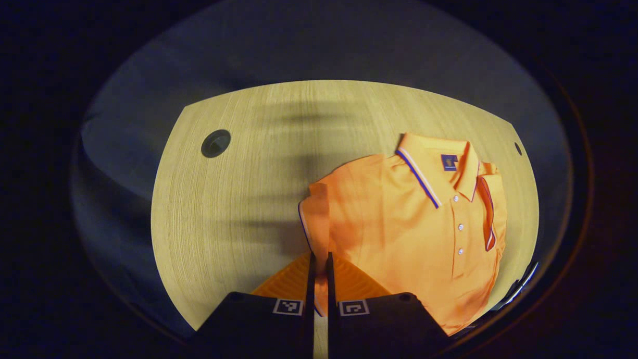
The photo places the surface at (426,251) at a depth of 17 cm.
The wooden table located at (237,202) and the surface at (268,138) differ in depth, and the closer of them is the wooden table located at (237,202).
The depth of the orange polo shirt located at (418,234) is 18 cm.
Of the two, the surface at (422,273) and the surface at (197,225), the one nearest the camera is the surface at (422,273).
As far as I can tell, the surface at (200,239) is 17 cm from the camera.
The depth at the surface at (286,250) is 18 cm.
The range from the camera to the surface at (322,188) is 19 cm.
